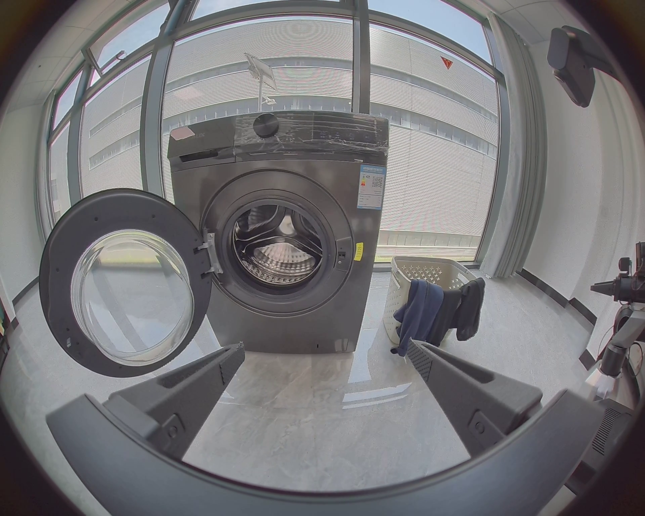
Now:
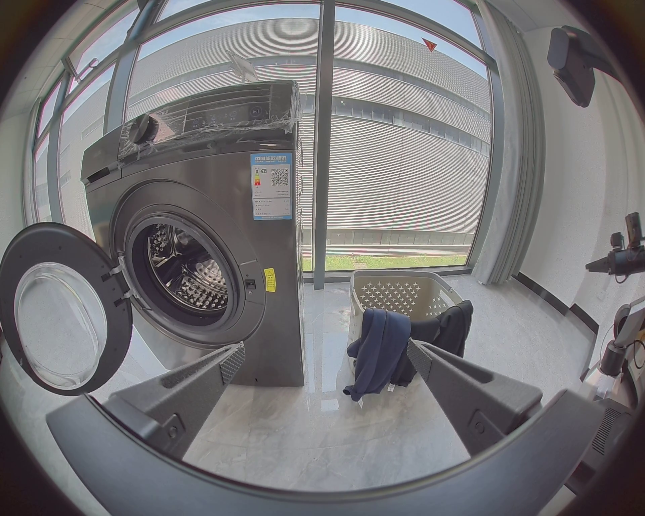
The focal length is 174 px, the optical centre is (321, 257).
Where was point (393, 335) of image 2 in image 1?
[431, 300]
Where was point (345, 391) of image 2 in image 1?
[392, 350]
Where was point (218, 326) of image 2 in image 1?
[302, 292]
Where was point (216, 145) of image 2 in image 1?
[337, 154]
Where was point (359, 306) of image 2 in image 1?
[405, 278]
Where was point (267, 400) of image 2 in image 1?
[324, 366]
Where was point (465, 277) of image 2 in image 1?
[474, 271]
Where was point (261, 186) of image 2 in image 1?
[365, 186]
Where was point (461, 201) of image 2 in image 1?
[471, 203]
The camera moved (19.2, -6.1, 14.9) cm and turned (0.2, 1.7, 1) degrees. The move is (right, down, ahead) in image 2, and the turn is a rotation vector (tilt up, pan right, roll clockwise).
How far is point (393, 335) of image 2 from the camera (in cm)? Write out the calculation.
Same point in image 1: (431, 300)
Lens distortion: too large to triangulate
Depth by eye ≈ 40.9 cm
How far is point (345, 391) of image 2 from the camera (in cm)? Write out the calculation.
Same point in image 1: (392, 350)
Lens distortion: too large to triangulate
Depth by eye ≈ 46.9 cm
